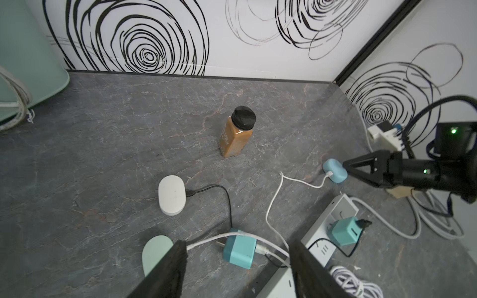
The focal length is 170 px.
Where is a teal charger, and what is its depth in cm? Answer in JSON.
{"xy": [240, 254], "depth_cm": 24.9}
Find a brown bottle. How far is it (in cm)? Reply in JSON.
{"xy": [236, 136], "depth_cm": 30.0}
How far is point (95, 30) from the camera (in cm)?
34.4
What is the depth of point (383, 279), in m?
0.34
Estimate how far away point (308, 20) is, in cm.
48.6
